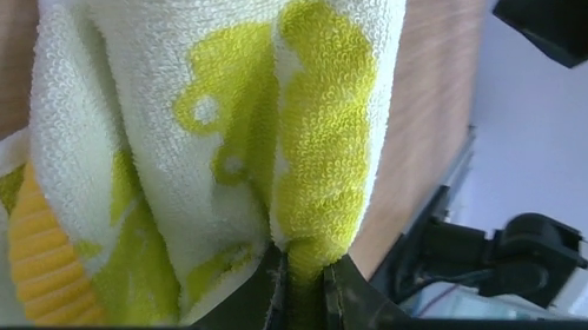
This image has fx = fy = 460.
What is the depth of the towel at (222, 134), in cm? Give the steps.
Physical size ≈ 7.9 cm
Endpoints: (32, 91), (376, 170)
Size in pixels = √((376 − 32)² + (170 − 91)²) = 353 px
Depth = focal length × physical size ÷ size in pixels = 460 × 7.9 ÷ 353 = 10.3 cm
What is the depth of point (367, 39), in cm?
10.3
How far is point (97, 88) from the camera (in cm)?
10.1
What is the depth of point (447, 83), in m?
0.530
